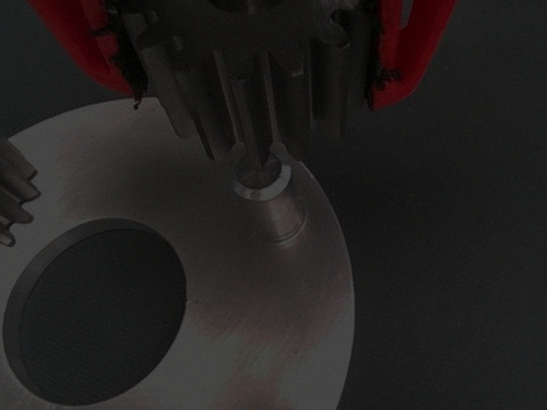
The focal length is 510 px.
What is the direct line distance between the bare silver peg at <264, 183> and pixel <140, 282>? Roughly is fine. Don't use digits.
five centimetres
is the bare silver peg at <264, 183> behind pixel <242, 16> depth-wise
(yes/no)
yes
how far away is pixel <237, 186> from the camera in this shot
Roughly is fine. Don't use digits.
twelve centimetres
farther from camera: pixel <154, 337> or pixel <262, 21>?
pixel <154, 337>
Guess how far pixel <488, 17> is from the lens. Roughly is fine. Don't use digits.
eighteen centimetres
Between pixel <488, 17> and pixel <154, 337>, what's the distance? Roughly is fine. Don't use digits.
sixteen centimetres
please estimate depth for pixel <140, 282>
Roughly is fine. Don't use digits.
fifteen centimetres
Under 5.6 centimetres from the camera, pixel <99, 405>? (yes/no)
no
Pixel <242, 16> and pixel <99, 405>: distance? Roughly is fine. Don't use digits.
ten centimetres
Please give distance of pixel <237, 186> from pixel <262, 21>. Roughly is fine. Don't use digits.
five centimetres
